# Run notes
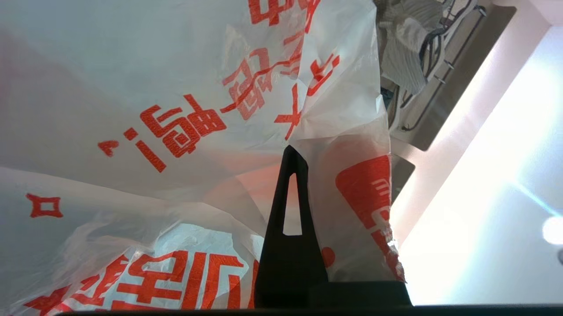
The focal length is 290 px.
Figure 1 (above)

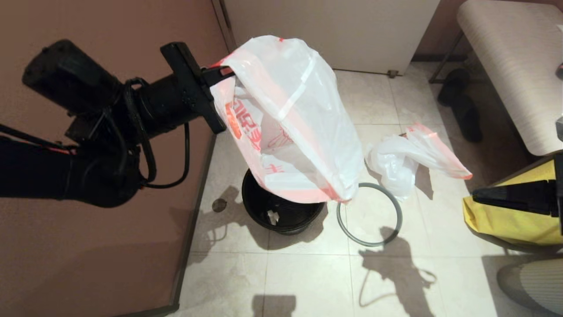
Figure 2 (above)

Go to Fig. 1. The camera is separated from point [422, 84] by 100.0 cm.
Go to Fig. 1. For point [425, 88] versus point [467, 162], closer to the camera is point [425, 88].
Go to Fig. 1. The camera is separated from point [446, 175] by 131.4 cm.
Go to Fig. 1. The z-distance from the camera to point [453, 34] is 105.1 cm.
